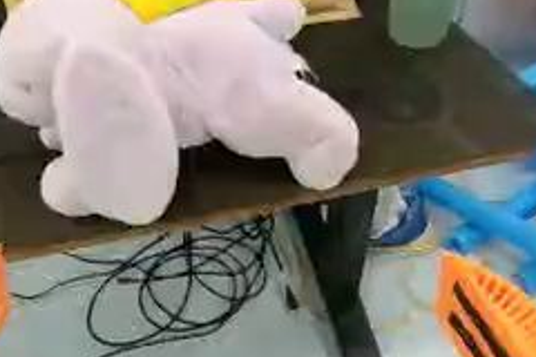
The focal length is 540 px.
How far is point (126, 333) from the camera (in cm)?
109.2
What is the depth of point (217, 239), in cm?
125.2
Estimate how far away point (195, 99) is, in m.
0.442
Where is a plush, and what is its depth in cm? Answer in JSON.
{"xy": [117, 88], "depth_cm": 38.9}
